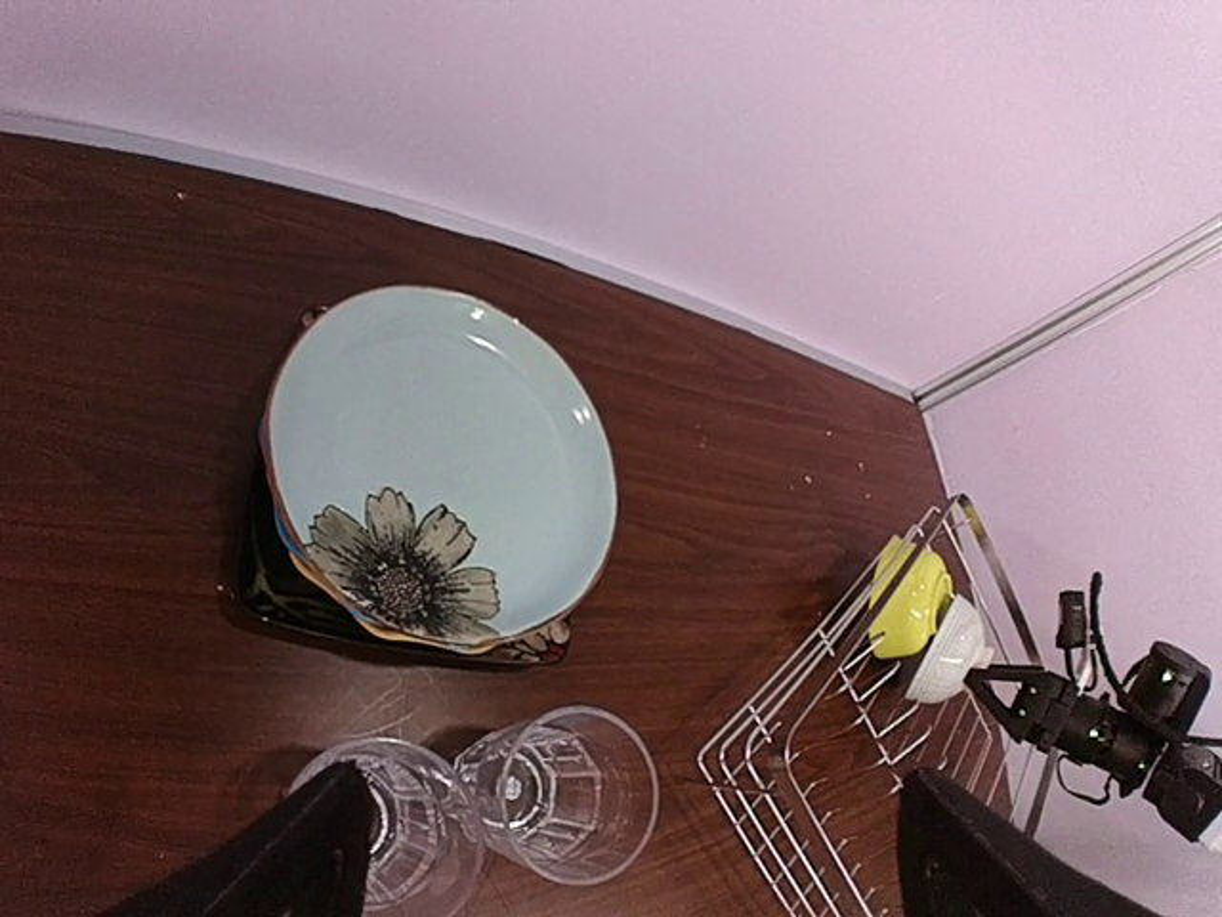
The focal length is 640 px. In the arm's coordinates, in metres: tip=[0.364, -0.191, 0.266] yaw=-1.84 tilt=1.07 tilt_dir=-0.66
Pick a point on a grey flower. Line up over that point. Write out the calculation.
Grey flower: at (396, 564)
Where the gripper would land: (339, 787)
Error right in the picture ≈ 0.003 m
Error up in the picture ≈ 0.107 m
Picture right, in the arm's axes = (cos(yaw), sin(yaw)) = (cos(-1.84), sin(-1.84)) = (-0.266, -0.964)
Picture up, in the arm's axes = (-sin(yaw), cos(yaw)) = (0.964, -0.266)
Move = error right × picture right + error up × picture up = 0.003 × (-0.266, -0.964) + 0.107 × (0.964, -0.266) = (0.102, -0.031) m
Goal = tip + move = (0.364, -0.191) + (0.102, -0.031) = (0.466, -0.222) m
Length of the move = √(0.102² + (-0.031)²) = 0.107 m
Already lined up (within 0.02 m)? 0.107 ≥ 0.02, so no
